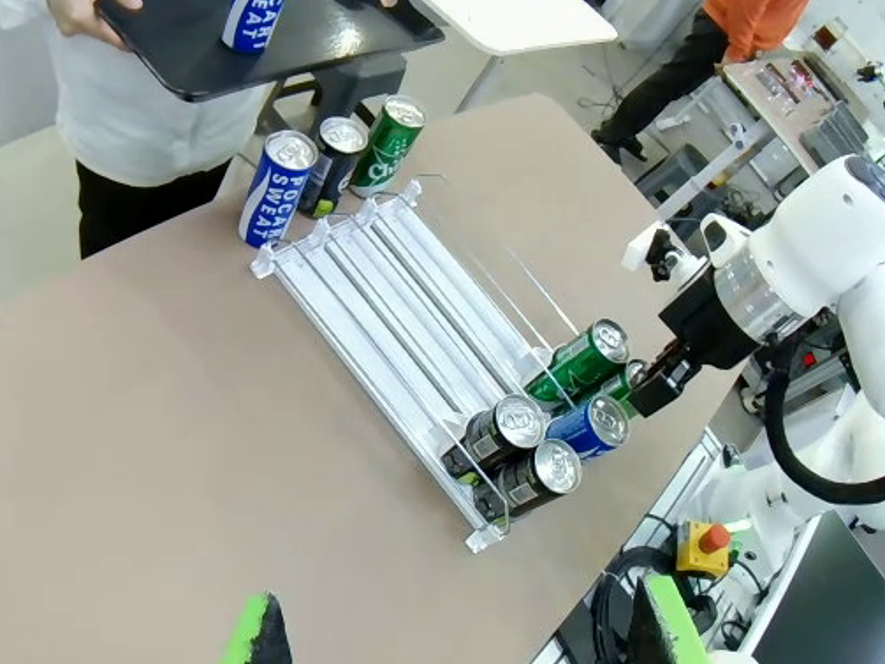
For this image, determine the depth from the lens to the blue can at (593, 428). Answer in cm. ~57.4 cm
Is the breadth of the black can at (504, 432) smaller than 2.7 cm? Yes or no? no
